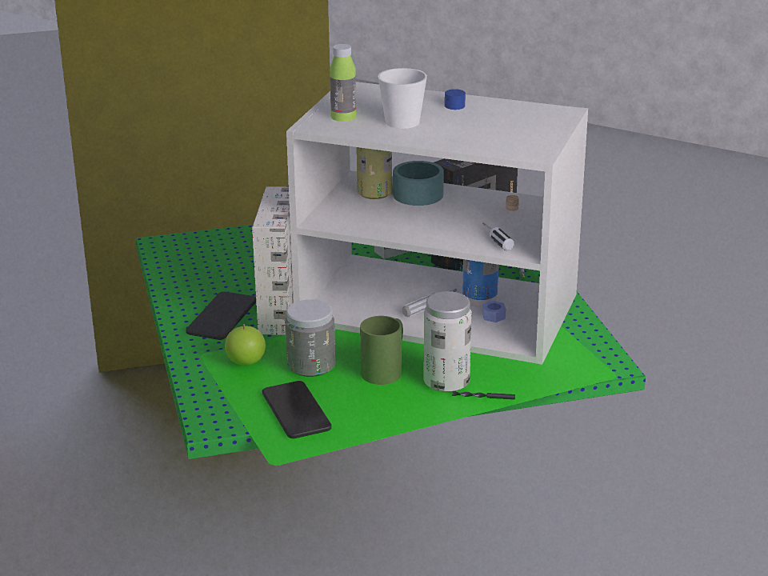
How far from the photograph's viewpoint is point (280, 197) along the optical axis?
2.54m

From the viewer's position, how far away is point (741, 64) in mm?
5111

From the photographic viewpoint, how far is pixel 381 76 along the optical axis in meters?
2.41

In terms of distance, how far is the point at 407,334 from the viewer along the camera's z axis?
8.231 feet

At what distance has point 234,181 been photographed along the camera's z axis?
3759 mm

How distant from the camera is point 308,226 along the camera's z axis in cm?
248.6

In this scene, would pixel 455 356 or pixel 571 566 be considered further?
pixel 571 566

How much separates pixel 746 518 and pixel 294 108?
151.6cm

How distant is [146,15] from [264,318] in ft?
4.16

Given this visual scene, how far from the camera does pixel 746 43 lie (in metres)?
5.07

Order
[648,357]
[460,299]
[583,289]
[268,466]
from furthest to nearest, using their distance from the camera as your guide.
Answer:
[583,289] → [648,357] → [268,466] → [460,299]

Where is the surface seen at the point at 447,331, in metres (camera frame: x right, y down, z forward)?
(0.102, 0.070, 2.303)

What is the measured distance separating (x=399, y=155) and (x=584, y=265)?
104.9 cm

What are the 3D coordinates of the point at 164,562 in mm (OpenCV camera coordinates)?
(-491, 614, 3204)

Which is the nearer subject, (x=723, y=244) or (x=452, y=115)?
(x=452, y=115)

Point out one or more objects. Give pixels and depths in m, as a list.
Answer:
- phone (221, 315): 2.582 m
- nut (494, 311): 2.538 m

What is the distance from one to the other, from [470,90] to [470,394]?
11.517 feet

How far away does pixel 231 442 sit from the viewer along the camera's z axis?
225.6 centimetres
